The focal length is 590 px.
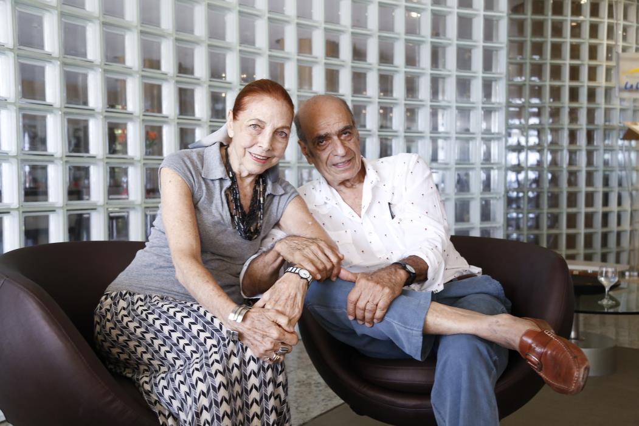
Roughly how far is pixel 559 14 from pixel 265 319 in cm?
409

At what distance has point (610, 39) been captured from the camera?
184 inches

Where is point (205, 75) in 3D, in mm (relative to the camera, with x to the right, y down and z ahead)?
(-525, -633, 2723)

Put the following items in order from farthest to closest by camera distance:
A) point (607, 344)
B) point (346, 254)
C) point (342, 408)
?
point (607, 344)
point (342, 408)
point (346, 254)

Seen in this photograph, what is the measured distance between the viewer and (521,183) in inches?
179

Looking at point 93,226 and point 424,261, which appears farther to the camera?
point 93,226

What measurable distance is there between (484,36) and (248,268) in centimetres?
268

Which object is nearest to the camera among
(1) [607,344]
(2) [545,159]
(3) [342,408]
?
(3) [342,408]

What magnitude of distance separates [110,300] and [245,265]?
1.26 ft

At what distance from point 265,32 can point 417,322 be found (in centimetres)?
191

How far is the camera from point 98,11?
2.31m

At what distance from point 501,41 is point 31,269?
3113 millimetres

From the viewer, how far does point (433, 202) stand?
6.62 feet

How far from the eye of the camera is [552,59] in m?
4.52

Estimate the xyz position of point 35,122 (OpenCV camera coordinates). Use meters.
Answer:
(-1.06, -0.34, 2.19)

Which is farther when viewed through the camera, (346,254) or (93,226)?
(93,226)

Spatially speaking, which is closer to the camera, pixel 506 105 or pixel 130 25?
pixel 130 25

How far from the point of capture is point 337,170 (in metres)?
2.04

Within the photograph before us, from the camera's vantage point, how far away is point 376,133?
336 cm

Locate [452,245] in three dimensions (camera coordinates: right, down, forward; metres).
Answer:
(0.46, 0.11, 2.03)

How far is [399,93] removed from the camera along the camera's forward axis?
3.46 metres

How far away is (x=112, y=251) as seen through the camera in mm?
1844

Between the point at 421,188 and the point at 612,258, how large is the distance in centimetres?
355
